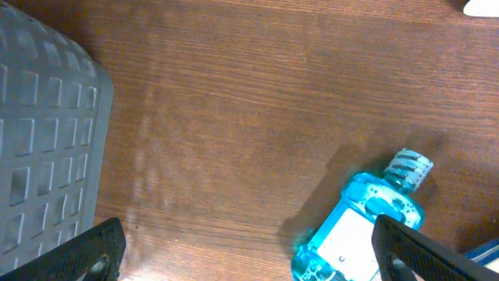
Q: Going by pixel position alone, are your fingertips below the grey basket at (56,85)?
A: Yes.
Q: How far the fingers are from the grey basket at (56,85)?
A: 21.7 cm.
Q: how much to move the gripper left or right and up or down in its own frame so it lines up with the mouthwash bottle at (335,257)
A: 8.5 cm right, 14.1 cm down.
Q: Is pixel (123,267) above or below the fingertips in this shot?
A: Below.
